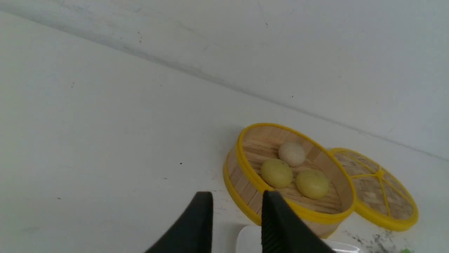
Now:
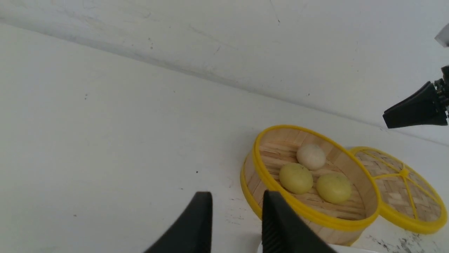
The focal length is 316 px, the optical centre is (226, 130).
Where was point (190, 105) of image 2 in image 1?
[176, 100]
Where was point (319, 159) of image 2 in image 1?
[299, 157]
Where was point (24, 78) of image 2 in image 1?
[11, 64]
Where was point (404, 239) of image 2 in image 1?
[378, 235]
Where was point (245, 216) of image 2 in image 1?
[227, 208]
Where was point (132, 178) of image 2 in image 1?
[116, 166]
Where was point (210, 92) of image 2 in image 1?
[197, 88]
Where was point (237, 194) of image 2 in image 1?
[220, 187]
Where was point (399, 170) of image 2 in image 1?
[375, 171]
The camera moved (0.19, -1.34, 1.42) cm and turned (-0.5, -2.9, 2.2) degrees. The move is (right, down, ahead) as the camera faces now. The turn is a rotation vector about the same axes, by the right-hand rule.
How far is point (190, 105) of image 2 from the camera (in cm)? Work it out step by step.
Same point in image 1: (176, 100)
Lens distortion: small
Corrected for the turn = (176, 100) rotated by (0.5, 2.9, -2.2) degrees = (191, 99)
Shift in y = 99 − 105 = -6 px, too small to triangulate
Depth ≈ 64.9 cm
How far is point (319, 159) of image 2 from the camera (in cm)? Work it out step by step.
Same point in image 1: (299, 157)
Lens distortion: small
Corrected for the turn = (299, 157) rotated by (0.5, 2.9, -2.2) degrees = (317, 151)
Shift in y = 151 − 159 = -8 px, too small to triangulate
Depth ≈ 56.1 cm
